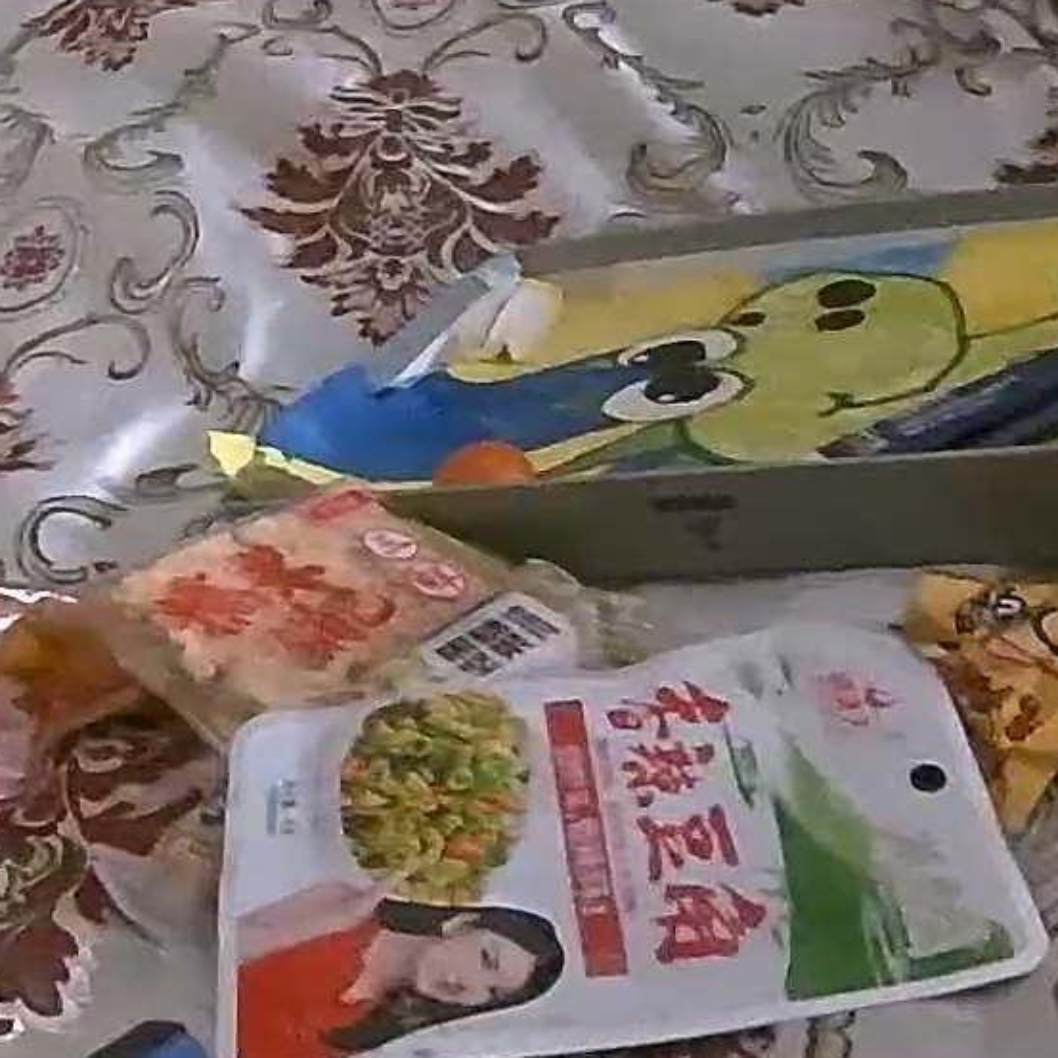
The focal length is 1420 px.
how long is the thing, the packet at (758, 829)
15.8 cm.
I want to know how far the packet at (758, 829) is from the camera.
28.2 cm.
